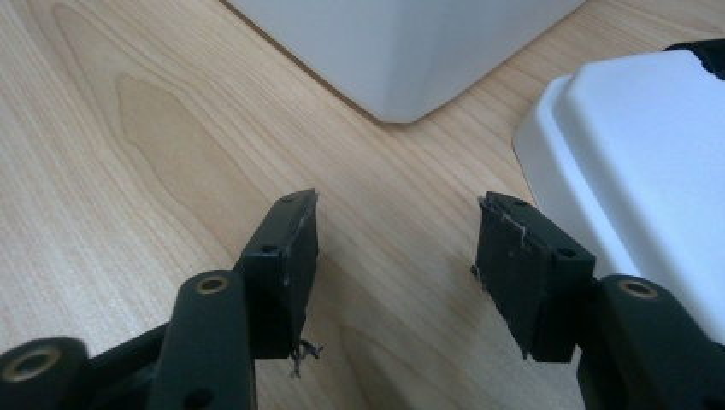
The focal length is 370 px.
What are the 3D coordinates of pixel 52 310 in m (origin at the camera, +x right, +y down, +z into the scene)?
(-0.083, 0.029, 0.099)

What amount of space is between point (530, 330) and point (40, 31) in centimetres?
20.9

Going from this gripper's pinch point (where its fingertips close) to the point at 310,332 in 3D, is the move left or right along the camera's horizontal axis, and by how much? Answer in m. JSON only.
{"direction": "left", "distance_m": 0.023}

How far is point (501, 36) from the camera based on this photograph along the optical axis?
0.132 m

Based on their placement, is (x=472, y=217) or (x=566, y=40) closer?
(x=472, y=217)

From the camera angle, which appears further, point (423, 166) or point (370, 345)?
point (423, 166)

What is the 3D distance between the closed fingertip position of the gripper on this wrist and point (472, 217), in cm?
2.8

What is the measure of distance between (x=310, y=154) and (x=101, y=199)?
0.221ft

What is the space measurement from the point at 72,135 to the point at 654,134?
184 mm

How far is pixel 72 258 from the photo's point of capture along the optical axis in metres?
0.107

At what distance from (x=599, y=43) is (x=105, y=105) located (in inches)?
8.20

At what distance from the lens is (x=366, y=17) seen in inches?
4.03

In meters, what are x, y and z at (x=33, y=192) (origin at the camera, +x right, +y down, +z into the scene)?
(-0.104, -0.004, 0.117)

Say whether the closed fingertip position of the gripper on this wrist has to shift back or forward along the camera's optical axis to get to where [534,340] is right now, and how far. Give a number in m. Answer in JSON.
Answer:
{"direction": "back", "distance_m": 0.041}

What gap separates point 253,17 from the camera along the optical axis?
0.152 meters

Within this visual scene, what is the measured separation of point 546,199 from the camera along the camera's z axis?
0.119 meters

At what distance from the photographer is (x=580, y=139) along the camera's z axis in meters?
0.107

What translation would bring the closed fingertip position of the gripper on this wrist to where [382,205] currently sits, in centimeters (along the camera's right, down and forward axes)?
(-0.2, -0.6, 0.8)

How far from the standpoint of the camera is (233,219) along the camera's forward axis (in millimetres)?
115

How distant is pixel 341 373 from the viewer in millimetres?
95

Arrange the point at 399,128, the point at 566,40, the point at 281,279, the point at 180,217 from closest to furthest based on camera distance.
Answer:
the point at 281,279 → the point at 180,217 → the point at 399,128 → the point at 566,40

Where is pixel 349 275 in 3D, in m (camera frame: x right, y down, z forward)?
(-0.004, 0.021, 0.108)

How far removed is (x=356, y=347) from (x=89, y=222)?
0.089 m

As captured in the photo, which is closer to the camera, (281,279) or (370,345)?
(281,279)

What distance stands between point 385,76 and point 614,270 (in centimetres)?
8.3

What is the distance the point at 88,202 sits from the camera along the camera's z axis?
0.116 meters

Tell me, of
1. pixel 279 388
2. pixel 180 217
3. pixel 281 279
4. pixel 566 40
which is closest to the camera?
pixel 281 279
